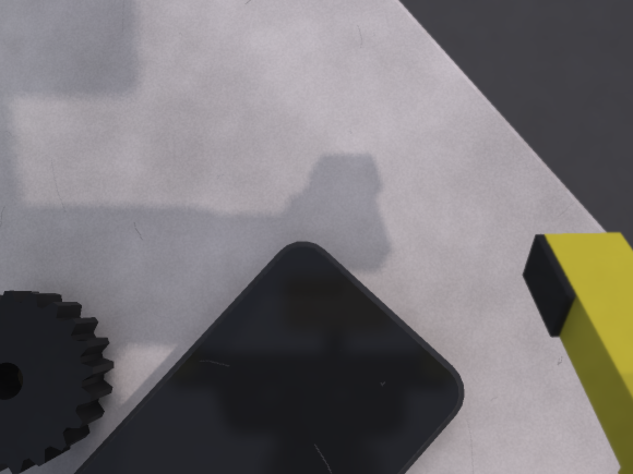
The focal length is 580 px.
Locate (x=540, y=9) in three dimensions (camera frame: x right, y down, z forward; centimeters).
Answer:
(39.1, -39.9, 101.5)

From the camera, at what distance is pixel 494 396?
182mm

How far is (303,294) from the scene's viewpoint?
0.179 meters

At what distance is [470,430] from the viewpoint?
18.1 cm

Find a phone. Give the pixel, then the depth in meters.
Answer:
[279,404], 0.175 meters

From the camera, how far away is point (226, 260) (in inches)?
7.43

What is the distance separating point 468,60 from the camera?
1.009 meters

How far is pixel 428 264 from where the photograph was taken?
18.7 centimetres

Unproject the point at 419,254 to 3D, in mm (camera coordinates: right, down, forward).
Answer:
(33, 6, 187)

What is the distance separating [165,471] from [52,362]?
0.153 feet

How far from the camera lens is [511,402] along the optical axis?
7.14 inches

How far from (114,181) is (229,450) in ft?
0.311

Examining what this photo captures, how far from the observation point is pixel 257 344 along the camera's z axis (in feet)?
0.582
